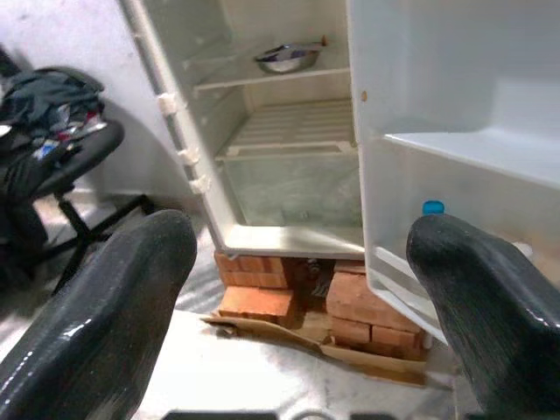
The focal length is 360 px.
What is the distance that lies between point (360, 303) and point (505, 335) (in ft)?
2.456

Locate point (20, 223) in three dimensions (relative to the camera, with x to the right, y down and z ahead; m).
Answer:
(-0.706, 0.035, 0.971)

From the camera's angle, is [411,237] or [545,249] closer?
[411,237]

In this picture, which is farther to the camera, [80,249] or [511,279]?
[80,249]

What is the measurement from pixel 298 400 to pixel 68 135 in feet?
3.211

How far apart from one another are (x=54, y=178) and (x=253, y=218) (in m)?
0.558

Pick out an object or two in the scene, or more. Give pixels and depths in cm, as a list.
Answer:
- bricks [289,297]: 95.8 cm

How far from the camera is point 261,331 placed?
94.1 cm

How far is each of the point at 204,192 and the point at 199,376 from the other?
0.464 meters

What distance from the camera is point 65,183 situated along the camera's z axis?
1010 millimetres

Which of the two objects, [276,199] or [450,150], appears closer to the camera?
[450,150]

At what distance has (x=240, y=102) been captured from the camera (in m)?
0.967

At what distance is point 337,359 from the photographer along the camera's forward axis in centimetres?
86.5

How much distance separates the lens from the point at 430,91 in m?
0.464

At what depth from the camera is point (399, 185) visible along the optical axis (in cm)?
55.2

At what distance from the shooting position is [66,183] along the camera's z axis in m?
1.014

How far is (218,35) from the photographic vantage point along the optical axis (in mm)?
870

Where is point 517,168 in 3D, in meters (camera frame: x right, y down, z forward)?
(0.246, -0.044, 0.366)
